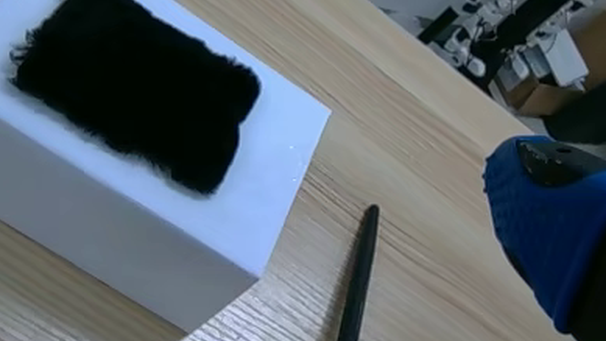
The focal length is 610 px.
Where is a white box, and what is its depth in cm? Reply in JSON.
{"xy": [178, 249], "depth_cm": 24.2}
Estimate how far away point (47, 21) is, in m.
0.25
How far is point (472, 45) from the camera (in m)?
1.65
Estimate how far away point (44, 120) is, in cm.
22.7
